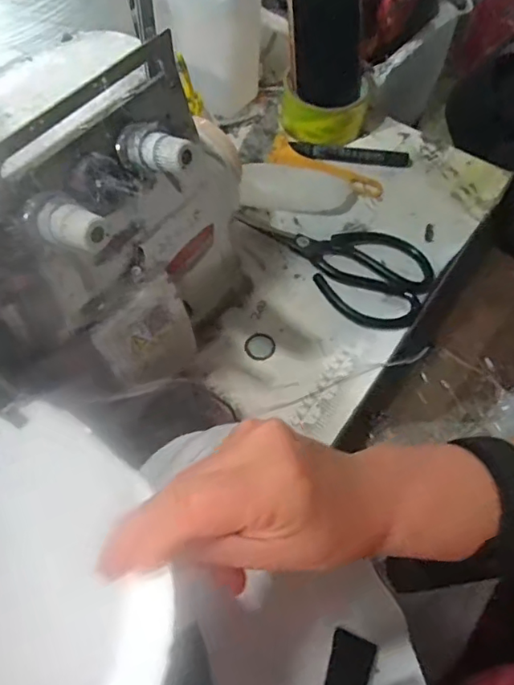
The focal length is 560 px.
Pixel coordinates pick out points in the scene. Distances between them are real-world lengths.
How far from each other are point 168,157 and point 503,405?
0.374 meters

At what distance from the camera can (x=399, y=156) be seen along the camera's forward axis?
0.568 m

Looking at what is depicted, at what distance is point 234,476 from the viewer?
23.1cm

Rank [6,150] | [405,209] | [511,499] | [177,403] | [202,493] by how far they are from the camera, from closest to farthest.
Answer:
[202,493] → [6,150] → [511,499] → [177,403] → [405,209]

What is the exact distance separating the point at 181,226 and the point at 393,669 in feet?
1.060

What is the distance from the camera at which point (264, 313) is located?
48.3 centimetres

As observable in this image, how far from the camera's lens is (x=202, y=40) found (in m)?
0.532

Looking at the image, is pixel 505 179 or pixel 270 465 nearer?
pixel 270 465

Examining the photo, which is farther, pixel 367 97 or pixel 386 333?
pixel 367 97

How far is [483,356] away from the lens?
532 mm

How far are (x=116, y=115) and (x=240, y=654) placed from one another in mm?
322

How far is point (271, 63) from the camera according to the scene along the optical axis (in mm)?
623

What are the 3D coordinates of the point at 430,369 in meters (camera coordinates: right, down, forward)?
(0.158, 0.025, 0.515)

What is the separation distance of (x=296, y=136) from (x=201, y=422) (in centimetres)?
32.9

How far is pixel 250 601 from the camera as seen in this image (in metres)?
0.354

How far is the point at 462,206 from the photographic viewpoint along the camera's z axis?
549 mm

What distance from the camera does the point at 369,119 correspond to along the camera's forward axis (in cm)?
59.9

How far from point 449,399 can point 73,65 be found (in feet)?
1.304

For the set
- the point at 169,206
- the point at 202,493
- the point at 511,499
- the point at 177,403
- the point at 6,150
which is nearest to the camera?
the point at 202,493

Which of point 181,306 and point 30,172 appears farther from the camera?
point 181,306

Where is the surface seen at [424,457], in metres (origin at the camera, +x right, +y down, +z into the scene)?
(0.091, 0.062, 0.305)

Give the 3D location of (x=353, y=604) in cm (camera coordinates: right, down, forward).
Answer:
(6.4, 17.3, 37.4)

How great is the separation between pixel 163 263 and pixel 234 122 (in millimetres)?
280
